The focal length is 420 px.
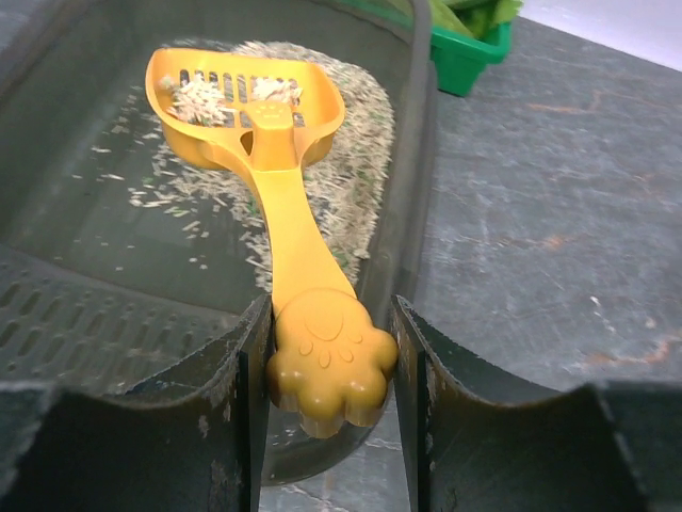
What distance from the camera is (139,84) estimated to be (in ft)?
1.118

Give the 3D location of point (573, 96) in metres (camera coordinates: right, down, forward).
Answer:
(0.259, -0.176, 0.454)

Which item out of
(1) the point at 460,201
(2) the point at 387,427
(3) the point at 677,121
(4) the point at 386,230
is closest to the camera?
(4) the point at 386,230

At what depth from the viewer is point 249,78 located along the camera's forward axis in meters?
0.261

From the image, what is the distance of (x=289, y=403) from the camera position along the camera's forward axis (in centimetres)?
11.5

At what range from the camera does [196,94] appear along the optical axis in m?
0.242

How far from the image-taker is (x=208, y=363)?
9.0 cm

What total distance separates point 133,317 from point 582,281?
325 millimetres

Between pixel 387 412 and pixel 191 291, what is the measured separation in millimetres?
145

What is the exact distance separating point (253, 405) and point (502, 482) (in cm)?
6.3

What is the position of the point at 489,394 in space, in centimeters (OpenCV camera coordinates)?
(2.5, 2.3, 6.8)

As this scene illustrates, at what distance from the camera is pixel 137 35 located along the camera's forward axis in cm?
33.6

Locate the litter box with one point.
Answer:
[96, 298]

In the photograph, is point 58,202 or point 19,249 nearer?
point 19,249

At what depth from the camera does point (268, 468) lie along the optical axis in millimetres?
171

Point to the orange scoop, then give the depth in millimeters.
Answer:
[279, 203], 165 millimeters

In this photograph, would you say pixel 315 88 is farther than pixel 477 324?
No

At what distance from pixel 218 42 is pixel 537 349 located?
0.369m

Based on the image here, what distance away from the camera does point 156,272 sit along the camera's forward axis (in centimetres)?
27.0
